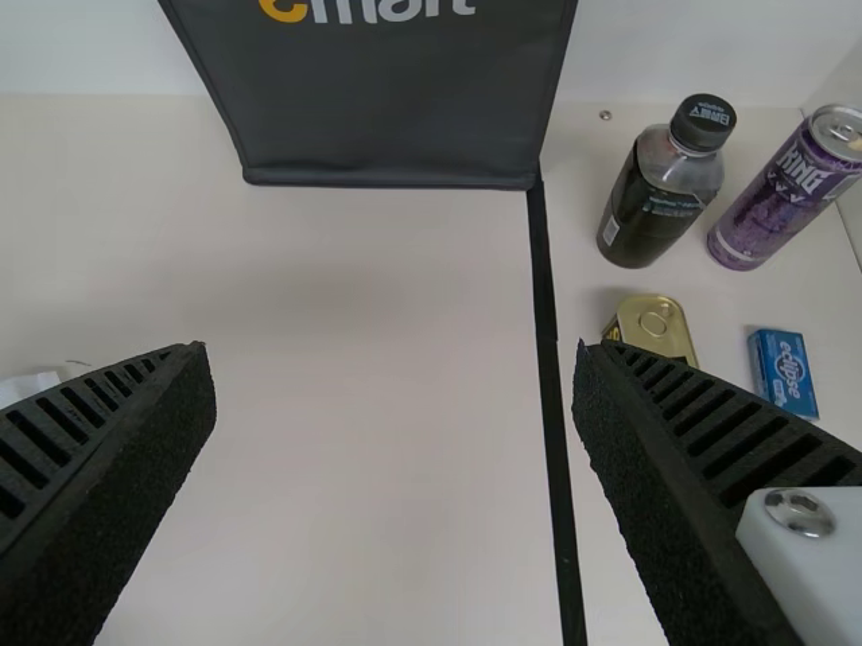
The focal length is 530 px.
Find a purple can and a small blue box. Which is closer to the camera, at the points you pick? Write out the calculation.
Purple can: pixel (815, 167), depth: about 38.0 cm
Small blue box: pixel (779, 360), depth: about 44.8 cm
Depths: 38.0 < 44.8
Answer: purple can
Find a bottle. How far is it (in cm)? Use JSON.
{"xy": [671, 175], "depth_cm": 39.5}
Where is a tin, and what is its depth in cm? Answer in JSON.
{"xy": [648, 322], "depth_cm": 43.1}
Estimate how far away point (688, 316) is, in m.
0.485
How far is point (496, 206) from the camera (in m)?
0.533
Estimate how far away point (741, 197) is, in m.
0.462
